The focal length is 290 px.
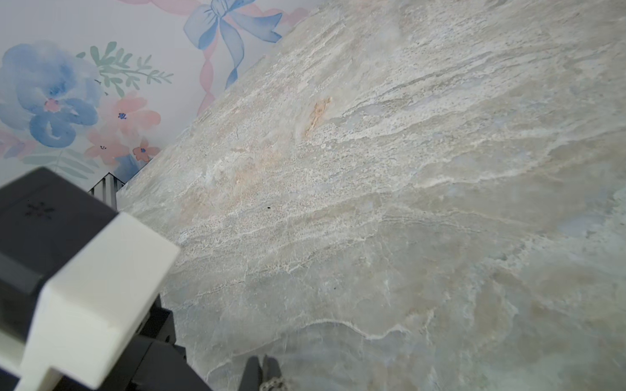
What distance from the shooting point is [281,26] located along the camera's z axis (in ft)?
1.782

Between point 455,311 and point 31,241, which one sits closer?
point 31,241

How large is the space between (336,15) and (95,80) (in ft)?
1.256

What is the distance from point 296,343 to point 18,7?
512mm

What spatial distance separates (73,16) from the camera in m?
0.361

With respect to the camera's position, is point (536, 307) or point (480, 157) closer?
point (536, 307)

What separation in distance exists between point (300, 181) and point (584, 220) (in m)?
0.203

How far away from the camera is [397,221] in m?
0.239

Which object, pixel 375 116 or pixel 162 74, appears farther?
pixel 162 74

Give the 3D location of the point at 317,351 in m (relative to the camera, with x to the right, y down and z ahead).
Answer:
(0.002, 0.106, 0.207)

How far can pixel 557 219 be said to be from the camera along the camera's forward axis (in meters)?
0.203

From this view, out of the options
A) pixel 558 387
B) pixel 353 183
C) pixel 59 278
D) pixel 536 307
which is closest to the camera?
pixel 59 278

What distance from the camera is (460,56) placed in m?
0.305

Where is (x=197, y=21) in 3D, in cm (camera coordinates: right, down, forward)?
(-19.2, -26.7, 45.9)

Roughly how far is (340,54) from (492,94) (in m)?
0.189

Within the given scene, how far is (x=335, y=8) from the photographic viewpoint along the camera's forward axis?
0.452 meters

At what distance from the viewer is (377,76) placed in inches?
13.25

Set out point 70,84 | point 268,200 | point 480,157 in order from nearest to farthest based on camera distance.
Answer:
point 480,157 → point 268,200 → point 70,84

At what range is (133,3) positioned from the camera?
1.297ft

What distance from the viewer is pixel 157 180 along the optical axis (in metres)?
0.411

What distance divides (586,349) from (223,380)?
22.4cm

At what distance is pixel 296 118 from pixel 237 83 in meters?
0.169

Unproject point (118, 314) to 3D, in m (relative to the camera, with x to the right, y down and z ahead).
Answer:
(-0.044, 0.025, 0.057)
